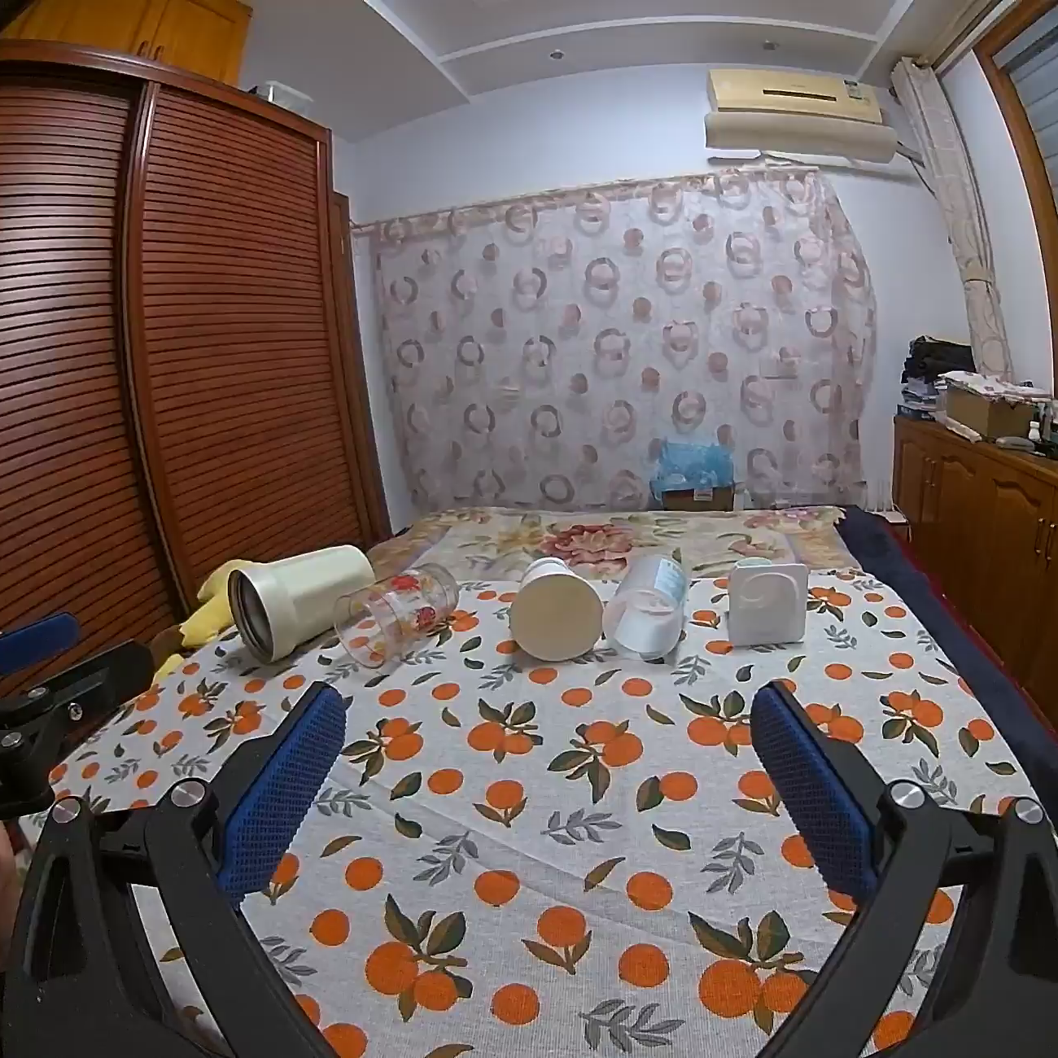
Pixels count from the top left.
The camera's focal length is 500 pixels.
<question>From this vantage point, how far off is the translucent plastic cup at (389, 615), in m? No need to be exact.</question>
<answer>around 0.38 meters</answer>
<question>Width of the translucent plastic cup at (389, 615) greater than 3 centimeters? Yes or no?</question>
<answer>yes</answer>
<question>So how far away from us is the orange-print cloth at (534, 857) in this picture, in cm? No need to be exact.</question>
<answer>around 21 centimeters</answer>
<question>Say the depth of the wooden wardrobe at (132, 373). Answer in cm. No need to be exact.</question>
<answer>around 67 centimeters</answer>
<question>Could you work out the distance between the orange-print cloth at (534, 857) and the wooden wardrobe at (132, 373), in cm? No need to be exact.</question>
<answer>around 104 centimeters</answer>
